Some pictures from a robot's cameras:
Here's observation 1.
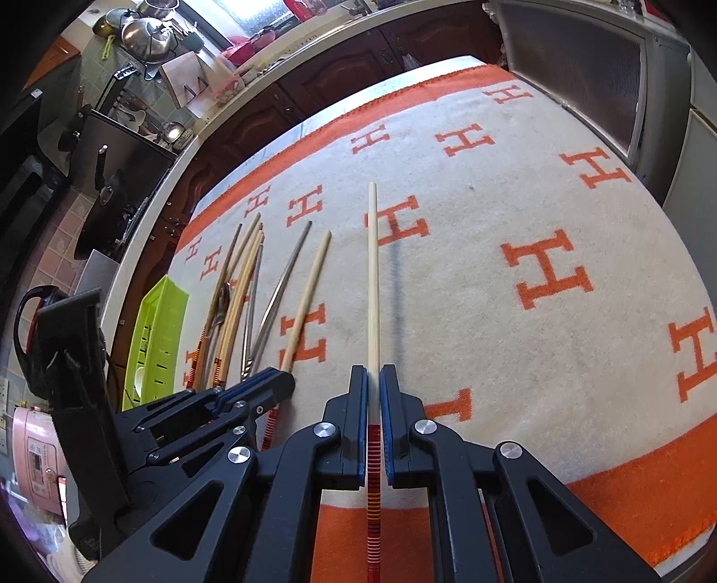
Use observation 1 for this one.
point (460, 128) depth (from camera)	217 millimetres
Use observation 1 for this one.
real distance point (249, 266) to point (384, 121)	236 millimetres
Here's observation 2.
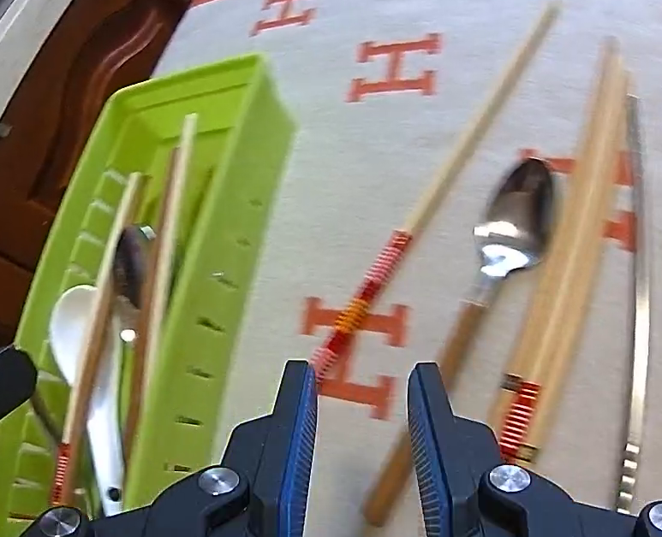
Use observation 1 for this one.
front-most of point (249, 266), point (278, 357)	point (278, 357)
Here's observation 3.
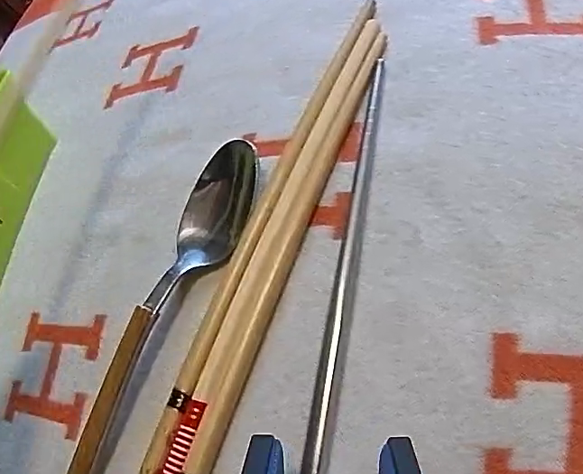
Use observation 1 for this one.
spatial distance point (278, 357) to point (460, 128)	270 millimetres
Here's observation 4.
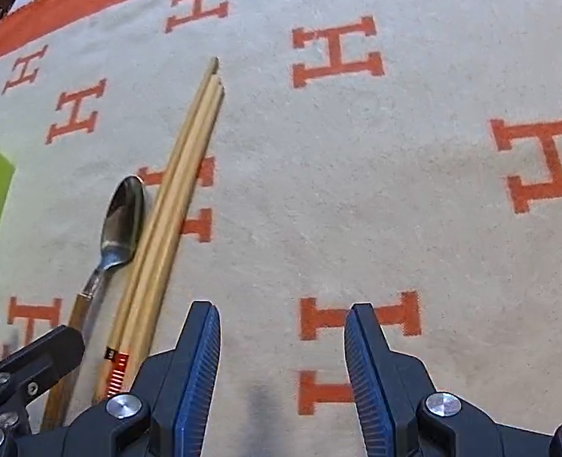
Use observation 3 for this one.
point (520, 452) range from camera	114 millimetres
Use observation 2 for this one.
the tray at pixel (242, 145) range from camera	228 millimetres
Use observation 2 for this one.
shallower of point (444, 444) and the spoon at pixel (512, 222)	point (444, 444)
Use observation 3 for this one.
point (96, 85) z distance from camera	277 millimetres
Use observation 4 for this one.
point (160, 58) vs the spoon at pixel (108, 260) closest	the spoon at pixel (108, 260)
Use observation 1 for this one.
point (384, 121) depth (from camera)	281 millimetres
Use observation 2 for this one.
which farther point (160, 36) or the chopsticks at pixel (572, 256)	point (160, 36)
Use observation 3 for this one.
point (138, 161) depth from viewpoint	225 millimetres
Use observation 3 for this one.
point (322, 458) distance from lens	133 millimetres
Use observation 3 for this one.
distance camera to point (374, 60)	194 millimetres
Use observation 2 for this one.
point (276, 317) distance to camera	233 millimetres
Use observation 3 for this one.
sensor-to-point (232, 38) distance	242 millimetres
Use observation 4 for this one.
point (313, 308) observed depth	179 millimetres
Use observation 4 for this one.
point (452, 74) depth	198 millimetres
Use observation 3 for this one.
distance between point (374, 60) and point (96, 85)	158 millimetres
